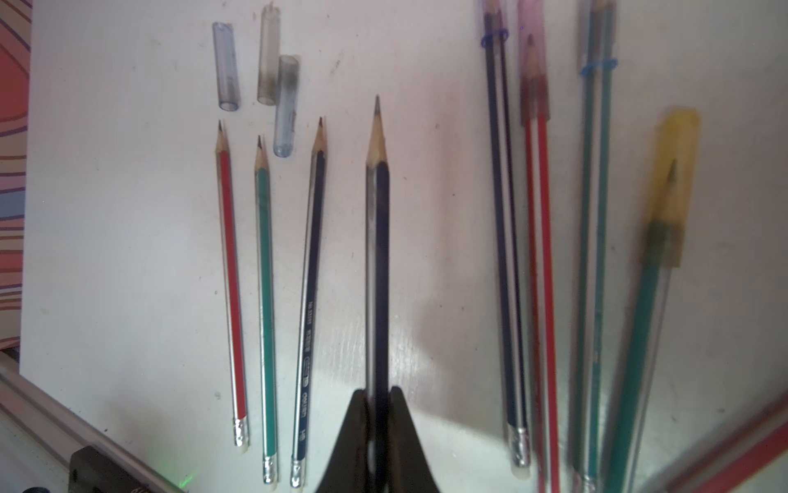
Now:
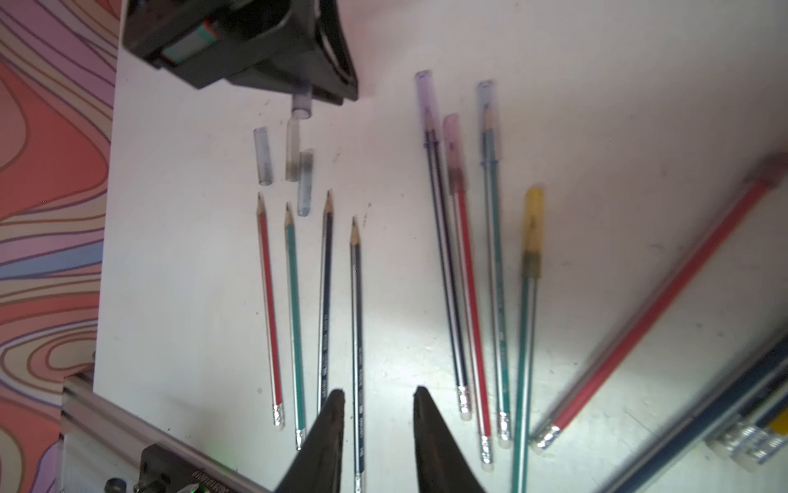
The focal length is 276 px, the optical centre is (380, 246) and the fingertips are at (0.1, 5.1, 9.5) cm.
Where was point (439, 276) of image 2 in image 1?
[492, 254]
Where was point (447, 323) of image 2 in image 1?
[501, 328]
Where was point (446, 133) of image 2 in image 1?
[522, 19]
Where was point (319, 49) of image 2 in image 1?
out of view
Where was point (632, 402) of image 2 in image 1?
out of view
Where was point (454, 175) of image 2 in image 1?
[533, 89]
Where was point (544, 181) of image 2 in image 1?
[690, 105]
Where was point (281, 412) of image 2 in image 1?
[245, 428]
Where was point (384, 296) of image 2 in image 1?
[399, 281]
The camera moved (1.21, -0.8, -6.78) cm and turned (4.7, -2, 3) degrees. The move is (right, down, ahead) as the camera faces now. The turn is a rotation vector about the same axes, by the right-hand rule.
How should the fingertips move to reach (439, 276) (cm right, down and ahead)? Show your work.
Same point in image 1: (492, 254)
Lens distortion: small
Without the rotation = (492, 254) rotated by (-4.7, 2, -3) degrees = (505, 271)
Disparity in x = 505 − 439 = 66 px
Pixels from centre = 505 − 380 = 125 px
Depth = (focal length × move right − pixels from centre × move ahead) ÷ disparity = (276 × 1.21 − 125 × (-6.78)) ÷ 66 = (333.96 − (-847.5)) ÷ 66 = 1181.46 ÷ 66 = 17.9 cm
Right of the camera = (x − centre x) × depth ÷ focal length = (439 − 380) × 17.9 ÷ 276 = 3.8 cm
Down from the camera = (y − centre y) × depth ÷ focal length = (276 − 246) × 17.9 ÷ 276 = 1.9 cm
Offset = (right, down, depth) − fingertips = (3.8, 1.9, 17.9) − (0.1, 5.1, 9.5) = (3.7, -3.2, 8.4) cm
If I closed now, would that point be between the fingertips? no
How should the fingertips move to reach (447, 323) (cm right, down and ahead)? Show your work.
Same point in image 1: (501, 328)
Lens distortion: small
Without the rotation = (501, 328) rotated by (-4.7, 2, -3) degrees = (521, 348)
Disparity in x = 521 − 447 = 74 px
Pixels from centre = 521 − 380 = 141 px
Depth = (focal length × move right − pixels from centre × move ahead) ÷ disparity = (276 × 1.21 − 141 × (-6.78)) ÷ 74 = (333.96 − (-955.98)) ÷ 74 = 1289.94 ÷ 74 = 17.4 cm
Right of the camera ≈ 4.3 cm
Down from the camera ≈ 4.6 cm
Offset = (right, down, depth) − fingertips = (4.3, 4.6, 17.4) − (0.1, 5.1, 9.5) = (4.2, -0.5, 7.9) cm
If I closed now, would that point be between the fingertips? no
